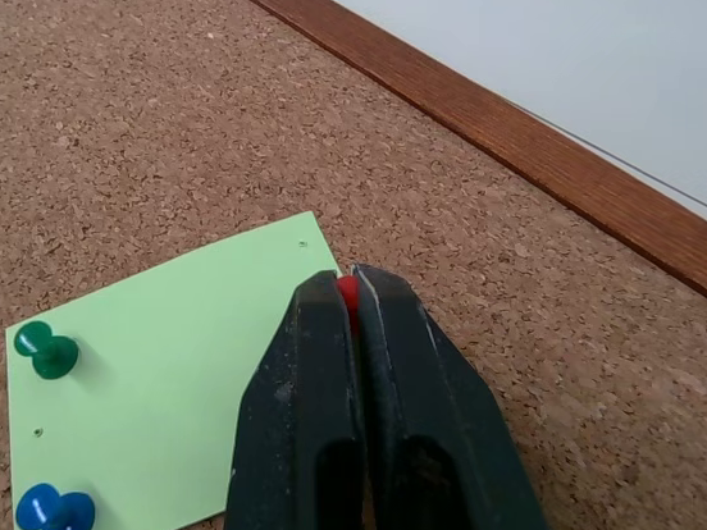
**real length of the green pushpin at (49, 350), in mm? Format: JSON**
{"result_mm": 13}

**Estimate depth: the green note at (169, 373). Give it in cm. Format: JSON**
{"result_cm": 9.9}

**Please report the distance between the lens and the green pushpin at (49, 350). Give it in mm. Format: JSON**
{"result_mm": 96}

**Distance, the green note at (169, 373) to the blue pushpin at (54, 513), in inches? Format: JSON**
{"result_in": 1.1}

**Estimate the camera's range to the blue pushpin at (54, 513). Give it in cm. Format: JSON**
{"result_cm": 8.1}

